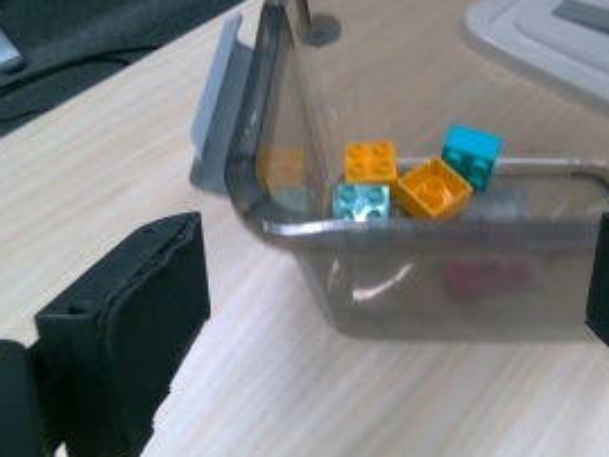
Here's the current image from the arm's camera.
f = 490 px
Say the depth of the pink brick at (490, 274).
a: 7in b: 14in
a
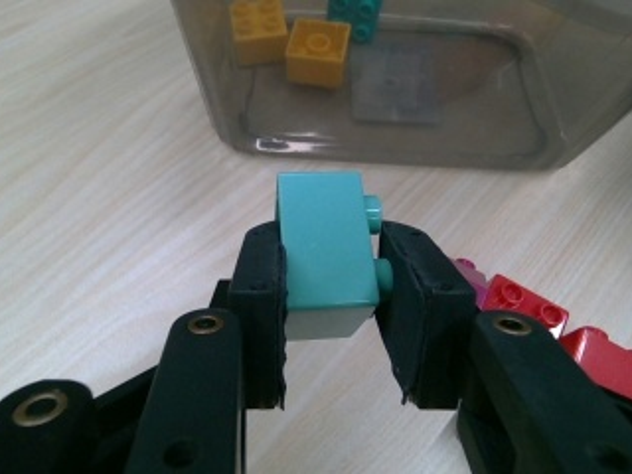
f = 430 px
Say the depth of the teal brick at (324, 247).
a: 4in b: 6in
a
